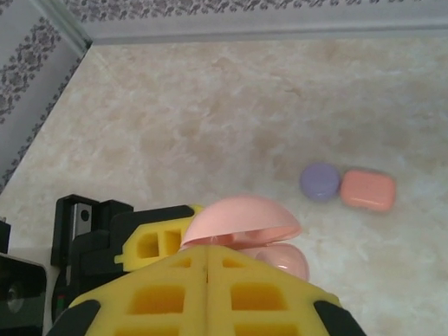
Question: how far away is the coral case at (367, 189) from the camera in this shot
(1) 402 millimetres (2) 206 millimetres
Answer: (1) 402 millimetres

Question: Which of these two is further from the camera: the purple case at (321, 182), the counter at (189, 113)?
(1) the purple case (2) the counter
Answer: (2) the counter

Question: Does the purple case at (321, 182) surpass 36 millimetres in width?
(1) No (2) Yes
Answer: (2) Yes

